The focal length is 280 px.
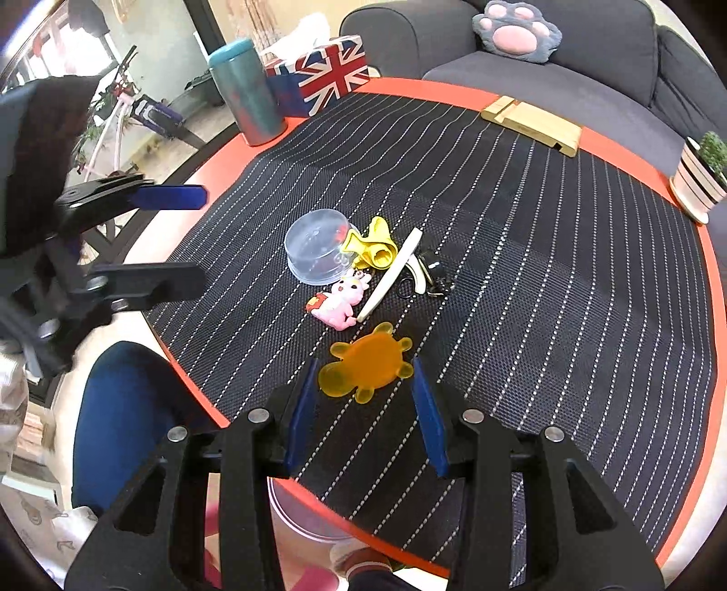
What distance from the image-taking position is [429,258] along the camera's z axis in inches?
6.81

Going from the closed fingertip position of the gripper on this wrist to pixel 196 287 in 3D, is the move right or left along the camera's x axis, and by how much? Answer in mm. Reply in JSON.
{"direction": "left", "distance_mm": 71}

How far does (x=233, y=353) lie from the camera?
7.45 inches

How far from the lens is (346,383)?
117 mm

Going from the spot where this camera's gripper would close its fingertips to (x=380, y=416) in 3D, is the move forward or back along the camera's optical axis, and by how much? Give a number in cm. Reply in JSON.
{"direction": "forward", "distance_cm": 2.5}

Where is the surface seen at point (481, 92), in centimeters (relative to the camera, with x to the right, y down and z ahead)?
(18.5, -31.5, 32.3)

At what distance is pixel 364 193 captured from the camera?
23.6 cm

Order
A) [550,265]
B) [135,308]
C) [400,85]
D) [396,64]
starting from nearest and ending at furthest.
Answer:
1. [135,308]
2. [550,265]
3. [400,85]
4. [396,64]

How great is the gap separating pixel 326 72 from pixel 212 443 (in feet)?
1.483

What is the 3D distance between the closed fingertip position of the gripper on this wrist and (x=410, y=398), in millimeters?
45

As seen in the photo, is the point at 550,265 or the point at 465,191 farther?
the point at 465,191

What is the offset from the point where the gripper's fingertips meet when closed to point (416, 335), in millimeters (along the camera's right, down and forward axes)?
(33, -11, 45)

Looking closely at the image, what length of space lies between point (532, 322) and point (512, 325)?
0.053 feet

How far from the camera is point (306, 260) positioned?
18.6 cm

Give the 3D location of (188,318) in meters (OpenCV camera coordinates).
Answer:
(-0.156, 0.021, 0.214)

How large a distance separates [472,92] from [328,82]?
0.727 ft

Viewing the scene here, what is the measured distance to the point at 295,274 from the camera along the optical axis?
206 mm

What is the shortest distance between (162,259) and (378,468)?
309 millimetres

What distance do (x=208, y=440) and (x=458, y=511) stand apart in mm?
137

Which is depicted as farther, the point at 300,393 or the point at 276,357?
the point at 276,357

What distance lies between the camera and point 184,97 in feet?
5.862

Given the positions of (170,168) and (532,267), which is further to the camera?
(170,168)

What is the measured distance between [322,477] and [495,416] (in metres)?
0.108

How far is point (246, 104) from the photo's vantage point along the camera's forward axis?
28.1 centimetres

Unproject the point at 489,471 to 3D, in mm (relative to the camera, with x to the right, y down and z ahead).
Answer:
(31, 43, 54)

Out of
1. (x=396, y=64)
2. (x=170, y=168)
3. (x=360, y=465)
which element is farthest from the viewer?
(x=170, y=168)

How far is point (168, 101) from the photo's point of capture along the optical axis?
1713 mm
